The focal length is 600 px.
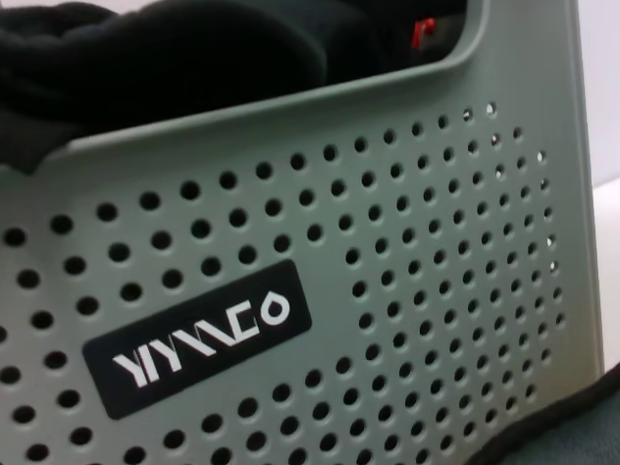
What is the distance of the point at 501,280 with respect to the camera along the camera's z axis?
0.656ft

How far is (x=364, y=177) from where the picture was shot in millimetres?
173

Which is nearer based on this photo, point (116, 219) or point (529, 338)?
point (116, 219)

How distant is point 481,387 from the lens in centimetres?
19.8

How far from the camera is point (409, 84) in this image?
0.171m

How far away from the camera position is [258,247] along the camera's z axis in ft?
0.516

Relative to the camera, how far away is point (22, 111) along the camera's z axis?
12.9cm

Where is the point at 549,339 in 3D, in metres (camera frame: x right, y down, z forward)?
(0.085, 0.038, 0.214)

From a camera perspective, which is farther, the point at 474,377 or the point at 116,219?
the point at 474,377

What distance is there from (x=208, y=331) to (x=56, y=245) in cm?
4.2

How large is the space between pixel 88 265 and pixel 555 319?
0.160 m

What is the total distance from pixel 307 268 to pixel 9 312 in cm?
7.3

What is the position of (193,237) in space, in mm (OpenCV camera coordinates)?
(-29, 1, 150)

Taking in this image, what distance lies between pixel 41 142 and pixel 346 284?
3.45 inches

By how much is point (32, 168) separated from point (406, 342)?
115 mm

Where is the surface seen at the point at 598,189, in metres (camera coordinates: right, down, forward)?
(0.288, -0.043, 0.607)

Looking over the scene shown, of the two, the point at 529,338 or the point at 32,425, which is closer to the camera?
the point at 32,425

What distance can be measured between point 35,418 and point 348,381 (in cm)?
8.2

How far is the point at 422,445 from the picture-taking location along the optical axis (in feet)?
0.614

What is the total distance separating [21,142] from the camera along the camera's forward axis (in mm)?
120

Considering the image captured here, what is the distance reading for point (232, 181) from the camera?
0.504ft
